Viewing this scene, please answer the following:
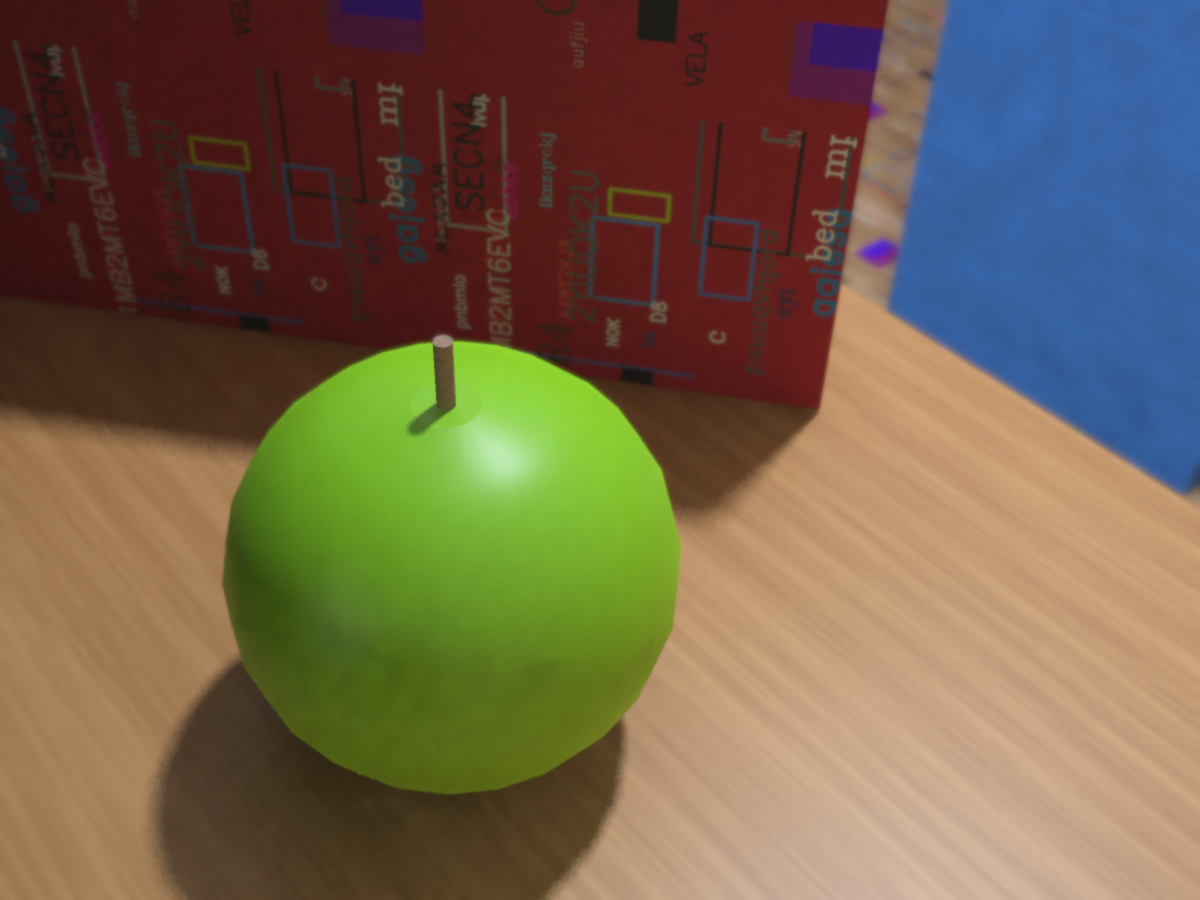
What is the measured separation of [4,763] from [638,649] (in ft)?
0.319

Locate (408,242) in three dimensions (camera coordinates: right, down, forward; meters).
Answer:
(-0.036, -0.039, 0.266)

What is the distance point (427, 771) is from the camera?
0.602ft

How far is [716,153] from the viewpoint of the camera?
24.3 centimetres

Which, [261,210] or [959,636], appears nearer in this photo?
[959,636]

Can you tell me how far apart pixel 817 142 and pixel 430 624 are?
0.113 meters

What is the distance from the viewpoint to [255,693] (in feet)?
0.725

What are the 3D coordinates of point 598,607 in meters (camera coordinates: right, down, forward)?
(0.000, 0.020, 0.179)

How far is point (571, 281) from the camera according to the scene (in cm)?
26.5

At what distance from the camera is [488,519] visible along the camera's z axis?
17.4cm

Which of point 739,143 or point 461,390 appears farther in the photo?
point 739,143

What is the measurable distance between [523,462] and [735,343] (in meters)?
0.099

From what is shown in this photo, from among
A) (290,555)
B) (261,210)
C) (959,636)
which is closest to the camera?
(290,555)

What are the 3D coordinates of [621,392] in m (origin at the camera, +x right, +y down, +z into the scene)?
(0.004, -0.011, 0.278)

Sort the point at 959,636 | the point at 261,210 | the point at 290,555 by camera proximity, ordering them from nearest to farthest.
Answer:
1. the point at 290,555
2. the point at 959,636
3. the point at 261,210

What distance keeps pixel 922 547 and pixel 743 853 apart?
0.232ft

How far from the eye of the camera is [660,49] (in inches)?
9.13

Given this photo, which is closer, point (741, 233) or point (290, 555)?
point (290, 555)

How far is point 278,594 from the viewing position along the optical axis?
7.00 inches

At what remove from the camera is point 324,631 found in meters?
0.174

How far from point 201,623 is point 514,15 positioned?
11.1 centimetres

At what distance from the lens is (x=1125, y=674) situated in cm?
22.9

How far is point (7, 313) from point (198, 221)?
0.165 ft
